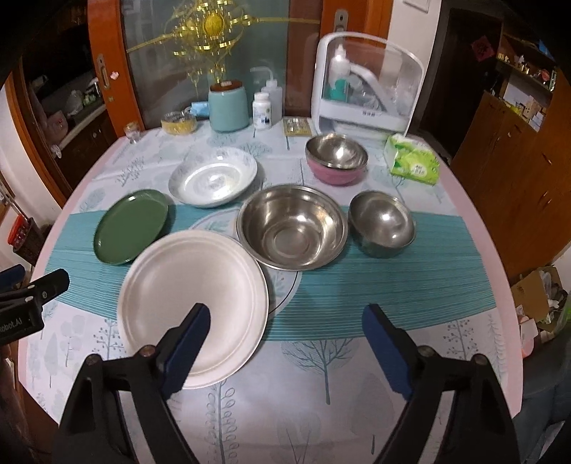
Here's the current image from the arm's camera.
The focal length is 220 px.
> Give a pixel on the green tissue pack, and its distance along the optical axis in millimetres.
[414, 161], 416 millimeters
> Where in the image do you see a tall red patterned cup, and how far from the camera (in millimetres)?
not in the image
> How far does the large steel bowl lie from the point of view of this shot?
346 millimeters
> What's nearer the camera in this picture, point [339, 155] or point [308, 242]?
point [308, 242]
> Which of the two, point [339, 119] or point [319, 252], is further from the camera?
point [339, 119]
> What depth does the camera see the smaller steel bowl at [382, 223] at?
322 millimeters
